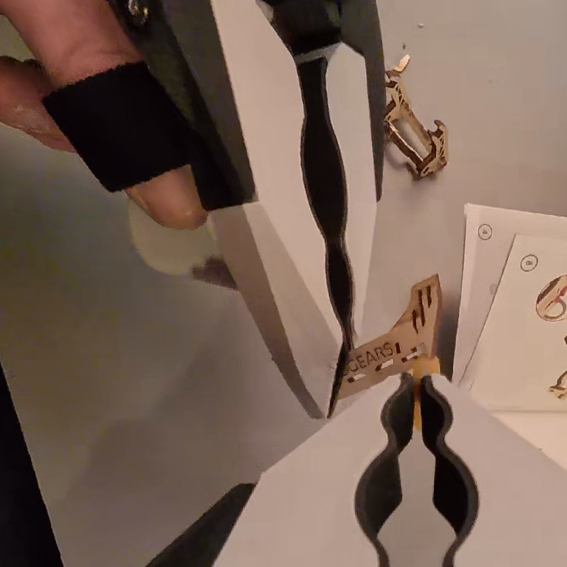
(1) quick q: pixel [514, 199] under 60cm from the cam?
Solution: yes
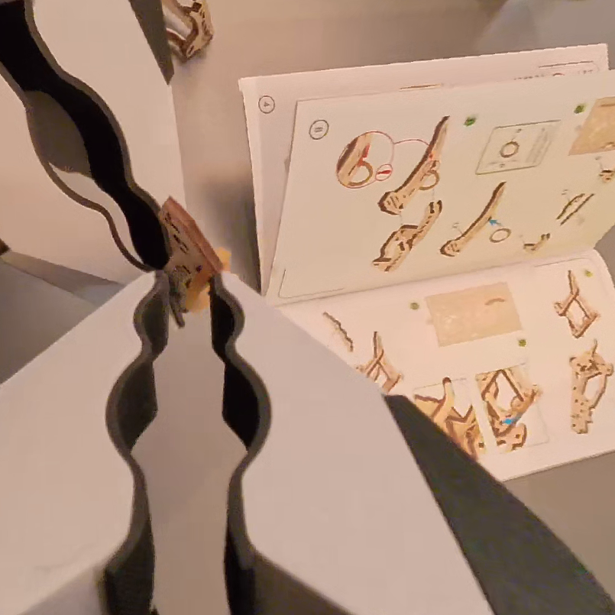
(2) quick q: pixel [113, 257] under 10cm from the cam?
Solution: no
